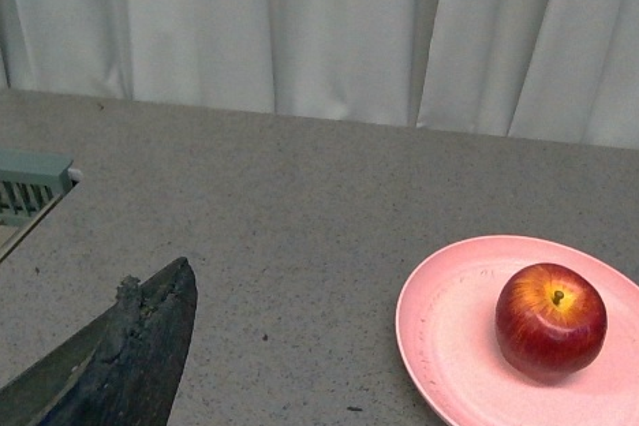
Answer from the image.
Does reaching the plate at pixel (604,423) mean moving the hand left or right? Format: JSON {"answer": "right"}
What vertical offset, in the gripper frame, lies between the apple and the gripper's approach axis? I need it in millimeters. Format: JSON Positive means up. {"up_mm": -210}
Distance the end effector must still advance to draw even with the apple? I need it in millimeters. Format: JSON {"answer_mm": 202}
Find the left/right offset of the apple relative to the tips of the gripper. I need it in millimeters. Format: JSON Positive means left. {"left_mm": -120}
